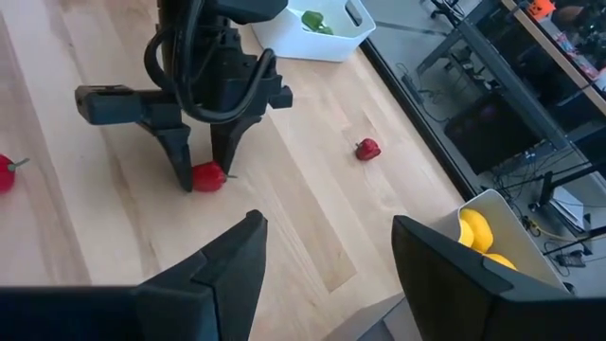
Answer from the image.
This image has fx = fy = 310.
Operator: In this image, is the spot at pixel <422, 140> over 0.7 meters away from the camera?
Robot: No
Operator: So is the lemons at pixel <474, 230> further from the camera than 0.19 meters, would you say?
Robot: Yes
Operator: Camera-to-white tray at pixel <326, 40> range? Tell me briefly.
Robot: It's 0.48 meters away.
Operator: Depth-wise, which is further back, the pepper at pixel <209, 177> or the spot at pixel <525, 223>? Tell me briefly.
Robot: The spot at pixel <525, 223>.
Operator: Farther one, the spot at pixel <487, 66> or the spot at pixel <361, 260>? Tell me briefly.
Robot: Probably the spot at pixel <487, 66>.
Operator: Need depth of the spot at pixel <502, 64> from the camera. Tell me briefly.
Robot: 2.19 meters or so.
Operator: Which is farther out, the spot at pixel <514, 98> or the spot at pixel <453, 61>? Tell me briefly.
Robot: Looks like the spot at pixel <453, 61>.
Operator: How far off is the pepper at pixel <209, 177> from the white tray at pixel <326, 40>? Tell me briefly.
Robot: About 0.31 meters, straight-line.
